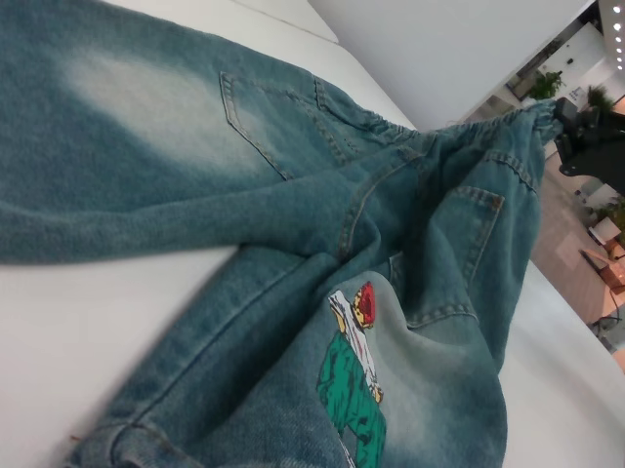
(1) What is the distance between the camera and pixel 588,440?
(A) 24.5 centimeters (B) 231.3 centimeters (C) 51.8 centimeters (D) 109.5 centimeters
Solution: (C) 51.8 centimeters
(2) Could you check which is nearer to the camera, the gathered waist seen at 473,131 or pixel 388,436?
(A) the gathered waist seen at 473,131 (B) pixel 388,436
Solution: (B) pixel 388,436
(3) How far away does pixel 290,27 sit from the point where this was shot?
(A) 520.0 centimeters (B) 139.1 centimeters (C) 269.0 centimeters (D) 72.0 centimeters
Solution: (D) 72.0 centimeters
